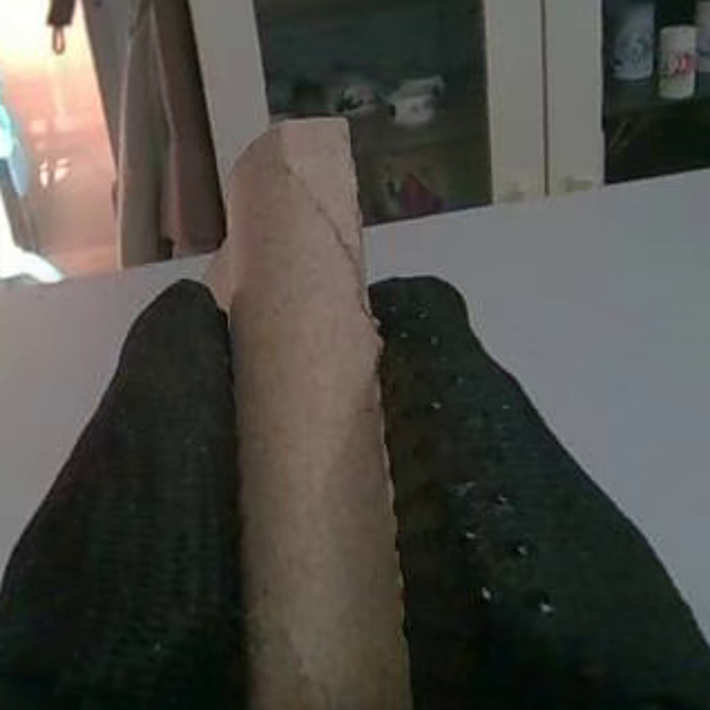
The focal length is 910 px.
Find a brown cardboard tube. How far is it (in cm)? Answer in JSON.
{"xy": [302, 465], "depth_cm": 7.3}
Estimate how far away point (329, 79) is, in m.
0.934
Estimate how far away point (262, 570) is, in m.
0.068
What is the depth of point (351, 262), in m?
0.093
